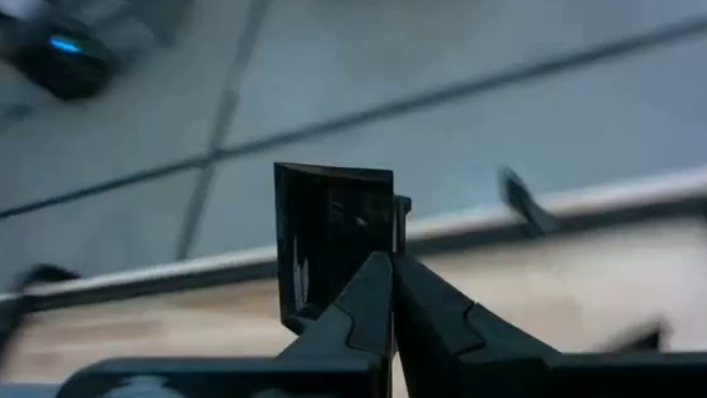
**Question:** What's the straight distance from the spot at (245, 111) over to the spot at (400, 102) in centimetres? Round it.
**Answer:** about 91 centimeters

**Question:** distance from camera to the spot at (245, 111) in centimetres? Round it.
**Answer:** about 223 centimeters

**Question:** Say which is nearer to the lens: the spot at (658, 203) or the spot at (277, 338).
**Answer:** the spot at (658, 203)

